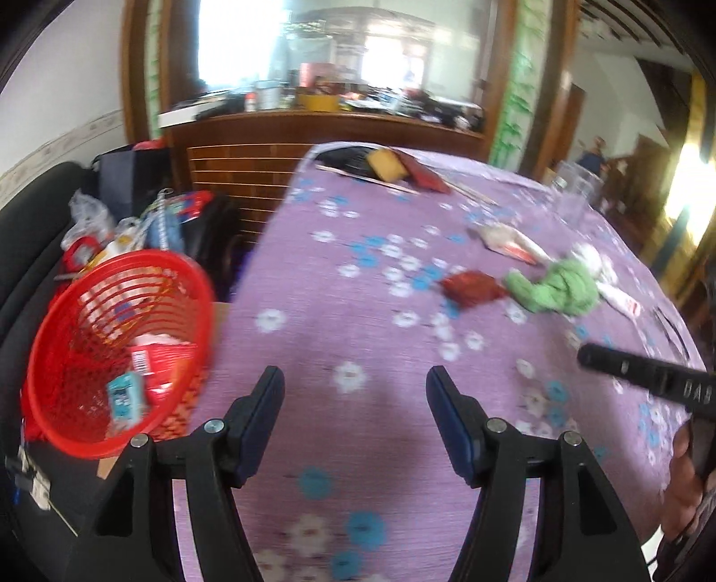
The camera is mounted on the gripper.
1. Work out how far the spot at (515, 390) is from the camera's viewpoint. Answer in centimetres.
19.4 cm
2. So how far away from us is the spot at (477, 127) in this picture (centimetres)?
74.2 cm
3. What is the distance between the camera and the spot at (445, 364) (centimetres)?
20.9 cm
